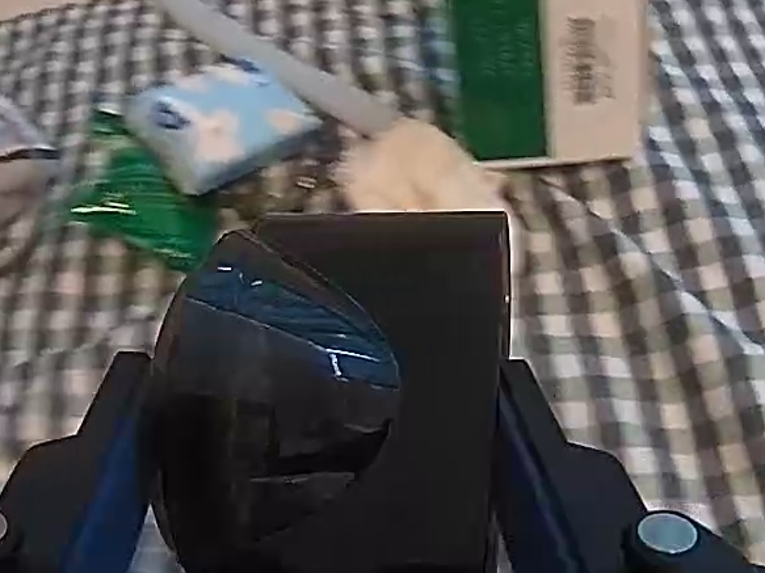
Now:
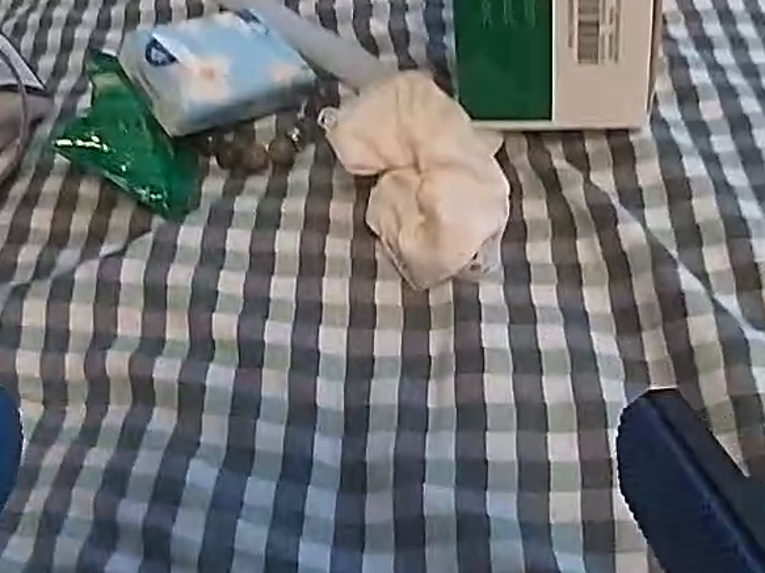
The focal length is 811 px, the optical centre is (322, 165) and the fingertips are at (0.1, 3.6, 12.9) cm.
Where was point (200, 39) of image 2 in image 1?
[205, 97]
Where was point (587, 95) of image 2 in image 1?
[583, 131]
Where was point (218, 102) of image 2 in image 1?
[229, 159]
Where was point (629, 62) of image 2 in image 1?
[622, 97]
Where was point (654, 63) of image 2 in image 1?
[642, 89]
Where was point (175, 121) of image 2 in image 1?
[191, 182]
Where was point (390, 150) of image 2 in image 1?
[400, 198]
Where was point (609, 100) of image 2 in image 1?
[604, 133]
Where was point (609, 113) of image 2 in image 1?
[605, 145]
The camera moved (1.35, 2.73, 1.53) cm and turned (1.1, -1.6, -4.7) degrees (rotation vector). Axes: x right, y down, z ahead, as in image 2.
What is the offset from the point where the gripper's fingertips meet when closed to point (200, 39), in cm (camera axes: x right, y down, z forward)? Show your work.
Match in image 1: (205, 97)
Lens distortion: small
Corrected for the turn = (205, 97) rotated by (-1.1, 1.6, 4.7) degrees = (233, 104)
Parallax in y = 104 - 39 = 65 px
Pixels from centre = 104 - 165 = -61 px
Depth = (focal length · move down - pixels from centre · move ahead) / parallax = (811 · 2.73 - (-61) · 1.53) / 65 = (2214.03 - (-93.33)) / 65 = 2307.36 / 65 = 35.5 cm
Right of the camera = (x - centre x) · depth / focal length = (200 - 322) · 35.5 / 811 = -5.3 cm
Down from the camera = (y - centre y) · depth / focal length = (39 - 165) · 35.5 / 811 = -5.5 cm
From the fingertips = (right, down, depth) - fingertips = (-5.3, -5.5, 35.5) - (0.1, 3.6, 12.9) = (-5.4, -9.1, 22.6) cm
Between the fingers? no
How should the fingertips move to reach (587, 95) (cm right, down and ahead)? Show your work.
Match in image 1: (583, 131)
Lens distortion: small
Corrected for the turn = (583, 131) rotated by (-1.1, 1.6, 4.7) degrees = (609, 169)
Parallax in y = 169 - 95 = 74 px
Pixels from centre = 169 - 165 = 4 px
Depth = (focal length · move down - pixels from centre · move ahead) / parallax = (811 · 2.73 - 4 · 1.53) / 74 = (2214.03 - 6.12) / 74 = 2207.91 / 74 = 29.8 cm
Right of the camera ≈ 10.1 cm
Down from the camera ≈ -2.7 cm
From the fingertips = (right, down, depth) - fingertips = (10.1, -2.7, 29.8) - (0.1, 3.6, 12.9) = (10.0, -6.3, 16.9) cm
Between the fingers? no
